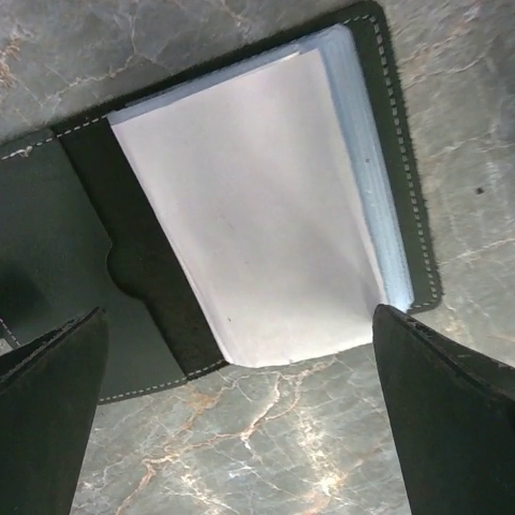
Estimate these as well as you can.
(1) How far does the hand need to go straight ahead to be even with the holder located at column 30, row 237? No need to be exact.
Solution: 3cm
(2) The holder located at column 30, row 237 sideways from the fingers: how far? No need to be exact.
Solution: left by 7cm
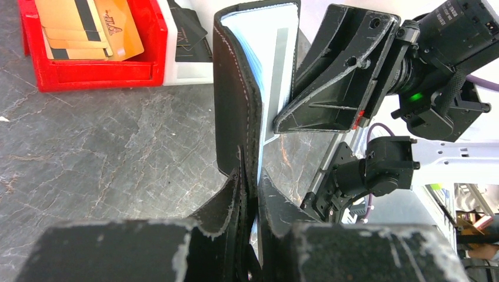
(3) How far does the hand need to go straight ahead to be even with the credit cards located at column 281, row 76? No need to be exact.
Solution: 7cm
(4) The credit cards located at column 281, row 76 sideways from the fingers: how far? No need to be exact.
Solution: right by 2cm
